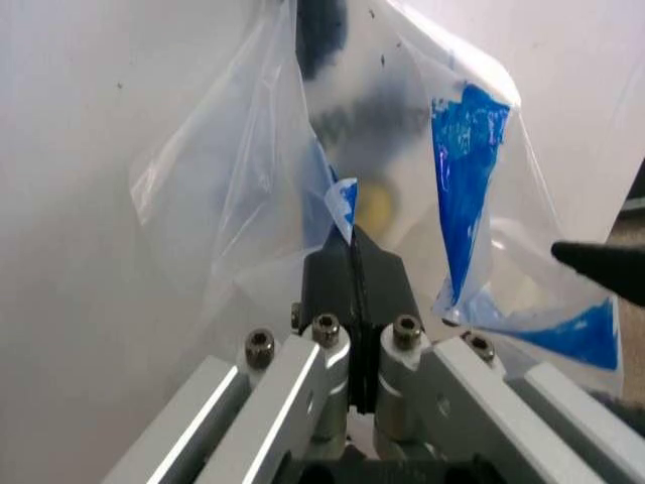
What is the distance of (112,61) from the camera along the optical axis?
19.1 cm

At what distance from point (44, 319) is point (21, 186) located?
84mm

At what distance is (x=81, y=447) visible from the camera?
0.314 meters

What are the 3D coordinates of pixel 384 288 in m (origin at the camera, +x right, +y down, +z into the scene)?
(0.021, 0.011, 0.110)

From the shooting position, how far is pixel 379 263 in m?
0.122

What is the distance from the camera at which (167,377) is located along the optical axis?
0.318m

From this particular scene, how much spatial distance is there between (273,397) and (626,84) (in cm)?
53.3

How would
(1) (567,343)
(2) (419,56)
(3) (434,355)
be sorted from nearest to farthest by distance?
1. (3) (434,355)
2. (1) (567,343)
3. (2) (419,56)

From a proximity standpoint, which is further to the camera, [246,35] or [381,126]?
[381,126]

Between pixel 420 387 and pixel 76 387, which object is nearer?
pixel 420 387

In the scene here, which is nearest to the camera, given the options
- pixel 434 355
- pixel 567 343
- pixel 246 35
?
pixel 434 355

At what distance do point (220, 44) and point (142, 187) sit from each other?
92mm

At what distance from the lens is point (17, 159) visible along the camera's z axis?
19.5 cm

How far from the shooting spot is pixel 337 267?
121mm

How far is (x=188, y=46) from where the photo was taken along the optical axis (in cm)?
20.4

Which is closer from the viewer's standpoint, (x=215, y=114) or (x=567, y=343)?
(x=567, y=343)

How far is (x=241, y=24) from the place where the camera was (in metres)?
0.210

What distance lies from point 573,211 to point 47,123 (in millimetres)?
616

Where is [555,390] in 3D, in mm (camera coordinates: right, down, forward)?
(51, 24, 70)

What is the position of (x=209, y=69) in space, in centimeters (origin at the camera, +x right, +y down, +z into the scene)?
(-7.4, -8.7, 21.4)

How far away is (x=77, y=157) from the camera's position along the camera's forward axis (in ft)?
0.677

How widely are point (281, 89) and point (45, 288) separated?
0.202 m

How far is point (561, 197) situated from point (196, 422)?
0.538m
